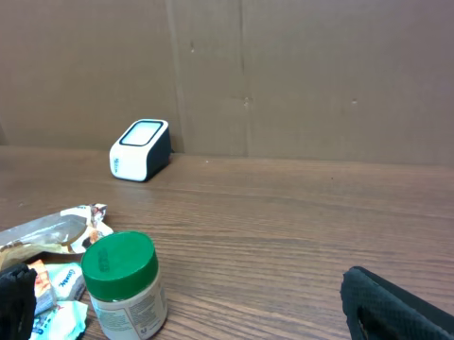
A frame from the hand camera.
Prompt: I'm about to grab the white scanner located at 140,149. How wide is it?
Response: 128 mm

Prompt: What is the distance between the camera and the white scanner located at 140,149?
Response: 580 mm

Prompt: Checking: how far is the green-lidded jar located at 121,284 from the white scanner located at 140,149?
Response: 359 mm

